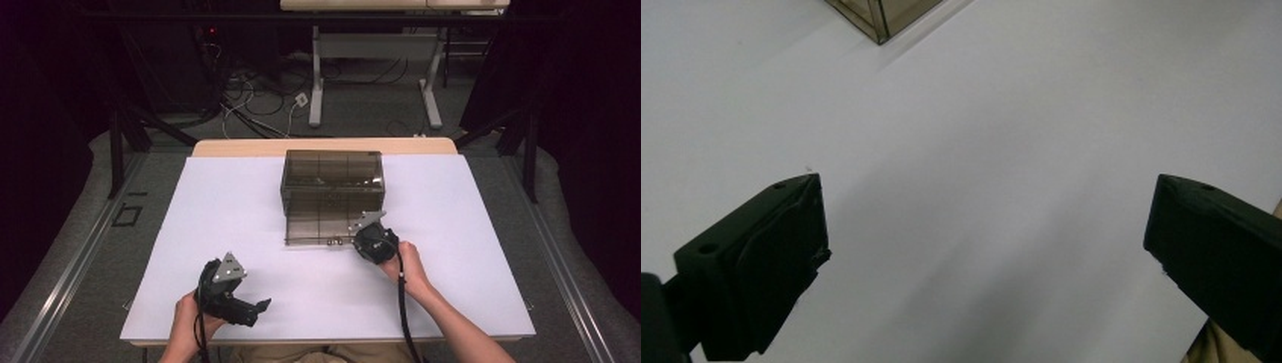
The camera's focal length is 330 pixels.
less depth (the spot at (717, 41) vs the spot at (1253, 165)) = spot at (1253, 165)
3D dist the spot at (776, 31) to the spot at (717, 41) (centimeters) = 3.4
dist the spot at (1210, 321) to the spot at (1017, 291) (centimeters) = 7.9
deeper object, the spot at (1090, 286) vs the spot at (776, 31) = spot at (776, 31)
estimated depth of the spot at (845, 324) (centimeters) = 13.3
